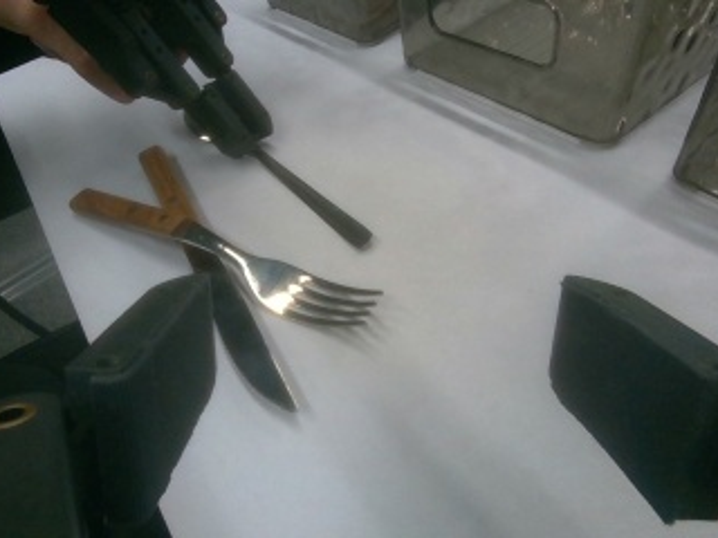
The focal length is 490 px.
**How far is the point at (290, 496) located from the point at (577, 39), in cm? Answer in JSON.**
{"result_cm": 21.6}

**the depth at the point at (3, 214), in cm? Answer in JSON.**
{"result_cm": 123.5}

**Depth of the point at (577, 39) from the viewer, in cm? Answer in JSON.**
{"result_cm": 21.3}

